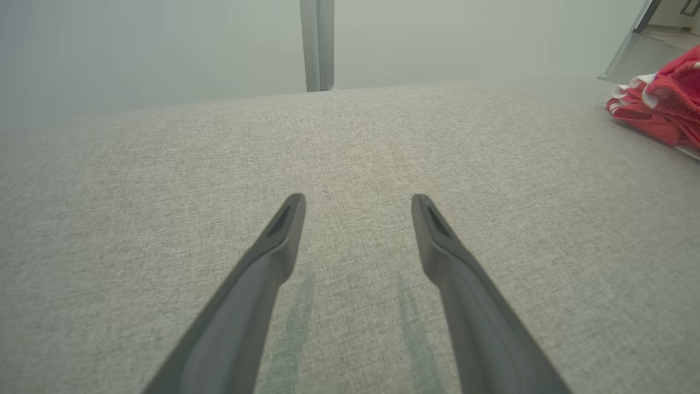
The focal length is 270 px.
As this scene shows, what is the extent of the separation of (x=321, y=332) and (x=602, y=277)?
0.15 m

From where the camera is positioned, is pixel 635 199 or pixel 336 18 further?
pixel 336 18

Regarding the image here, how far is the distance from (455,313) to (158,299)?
12.4cm

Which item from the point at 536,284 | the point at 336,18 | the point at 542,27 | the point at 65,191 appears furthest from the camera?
the point at 542,27

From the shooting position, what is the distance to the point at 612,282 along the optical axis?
135 millimetres

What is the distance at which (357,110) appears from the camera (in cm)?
25.0

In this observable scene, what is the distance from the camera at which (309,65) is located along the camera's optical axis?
592 mm

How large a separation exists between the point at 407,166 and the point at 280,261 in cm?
13.4

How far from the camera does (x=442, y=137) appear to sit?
8.93 inches

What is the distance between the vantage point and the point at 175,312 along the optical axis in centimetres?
11.4

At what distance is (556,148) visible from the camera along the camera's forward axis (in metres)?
0.23

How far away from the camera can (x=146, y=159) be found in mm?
189

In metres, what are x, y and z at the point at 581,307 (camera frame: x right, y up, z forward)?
(0.112, -0.057, 0.125)

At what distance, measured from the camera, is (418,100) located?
27.9 cm

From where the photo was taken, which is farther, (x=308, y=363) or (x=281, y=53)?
(x=281, y=53)

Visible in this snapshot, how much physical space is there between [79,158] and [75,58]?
1.372 feet

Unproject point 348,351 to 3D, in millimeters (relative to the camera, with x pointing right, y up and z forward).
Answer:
(0, -65, 108)

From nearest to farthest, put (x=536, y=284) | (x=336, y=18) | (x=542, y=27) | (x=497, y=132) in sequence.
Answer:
(x=536, y=284)
(x=497, y=132)
(x=336, y=18)
(x=542, y=27)

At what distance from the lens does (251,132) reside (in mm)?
218

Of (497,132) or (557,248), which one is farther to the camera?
(497,132)

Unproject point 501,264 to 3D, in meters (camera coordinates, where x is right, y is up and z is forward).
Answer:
(0.080, -0.039, 0.140)

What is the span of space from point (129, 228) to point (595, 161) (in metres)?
0.34

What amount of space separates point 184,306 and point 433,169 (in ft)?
0.55
